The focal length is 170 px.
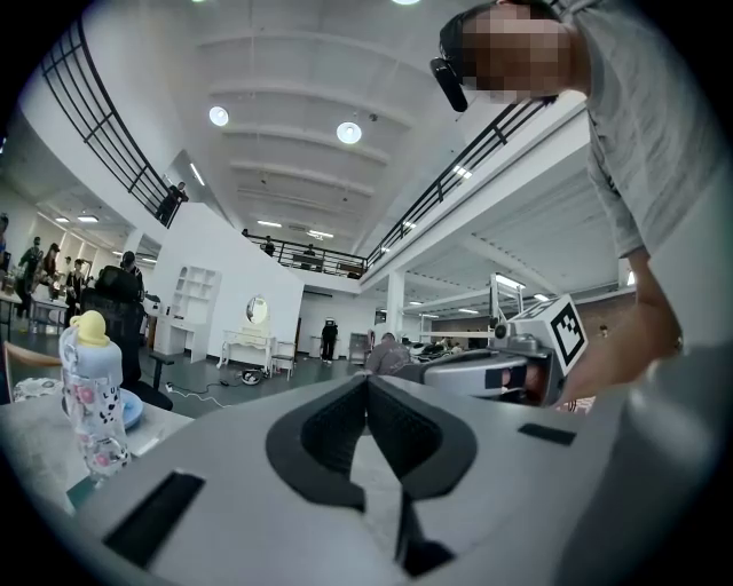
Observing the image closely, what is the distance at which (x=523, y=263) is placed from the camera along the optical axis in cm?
270.8

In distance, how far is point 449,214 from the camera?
2052 millimetres

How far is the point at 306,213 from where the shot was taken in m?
6.188

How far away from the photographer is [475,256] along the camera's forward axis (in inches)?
111.86

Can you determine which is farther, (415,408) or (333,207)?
(333,207)

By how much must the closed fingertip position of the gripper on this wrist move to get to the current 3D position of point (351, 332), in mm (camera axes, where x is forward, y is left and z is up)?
(5504, 472, -1318)

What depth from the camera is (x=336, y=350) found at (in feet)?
17.639

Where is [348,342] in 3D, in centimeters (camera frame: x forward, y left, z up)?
(553.8, 53.7, -170.4)

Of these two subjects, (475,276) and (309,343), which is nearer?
(475,276)

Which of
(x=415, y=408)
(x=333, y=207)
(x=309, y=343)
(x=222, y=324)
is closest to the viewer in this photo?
(x=415, y=408)

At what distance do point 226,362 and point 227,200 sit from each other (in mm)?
5583

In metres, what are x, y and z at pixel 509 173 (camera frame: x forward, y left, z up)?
(1.193, -1.406, 1.154)

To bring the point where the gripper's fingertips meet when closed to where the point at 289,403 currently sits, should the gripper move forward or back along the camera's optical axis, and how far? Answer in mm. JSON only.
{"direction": "back", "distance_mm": 45}

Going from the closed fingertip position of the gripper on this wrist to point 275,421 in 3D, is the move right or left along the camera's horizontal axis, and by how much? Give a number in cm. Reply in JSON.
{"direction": "left", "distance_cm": 4.2}

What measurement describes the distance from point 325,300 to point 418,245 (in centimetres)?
372.3

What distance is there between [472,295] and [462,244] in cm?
89.5

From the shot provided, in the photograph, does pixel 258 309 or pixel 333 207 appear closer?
pixel 258 309

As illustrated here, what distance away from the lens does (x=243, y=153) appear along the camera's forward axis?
12.491ft

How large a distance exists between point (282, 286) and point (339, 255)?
2.732m

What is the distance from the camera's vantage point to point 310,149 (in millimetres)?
3891

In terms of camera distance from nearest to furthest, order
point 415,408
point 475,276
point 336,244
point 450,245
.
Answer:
1. point 415,408
2. point 450,245
3. point 475,276
4. point 336,244

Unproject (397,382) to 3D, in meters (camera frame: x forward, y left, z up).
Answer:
(0.095, -0.020, -0.055)

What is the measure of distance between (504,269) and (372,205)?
4.306 m

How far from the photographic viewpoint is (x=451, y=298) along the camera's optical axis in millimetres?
2098

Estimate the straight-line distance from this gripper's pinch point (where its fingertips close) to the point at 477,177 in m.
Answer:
2.251

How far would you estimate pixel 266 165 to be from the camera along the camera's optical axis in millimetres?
4258

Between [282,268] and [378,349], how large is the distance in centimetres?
288.8
